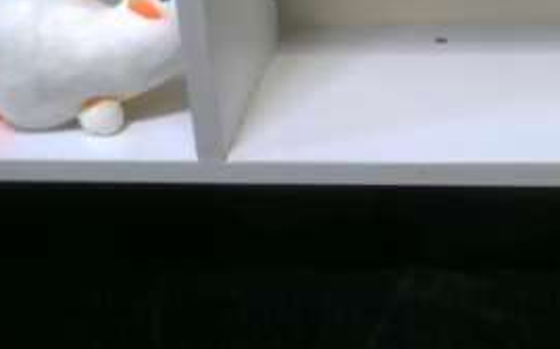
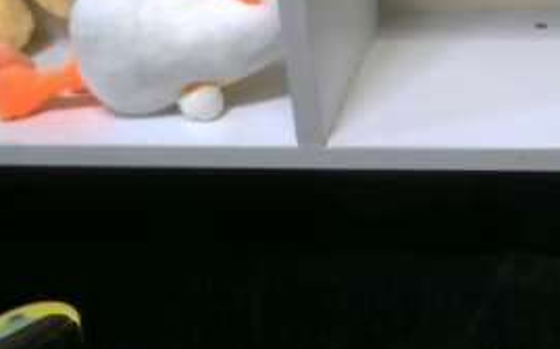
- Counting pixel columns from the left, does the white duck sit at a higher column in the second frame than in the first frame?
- yes
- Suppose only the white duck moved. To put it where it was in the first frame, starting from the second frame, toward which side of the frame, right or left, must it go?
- left
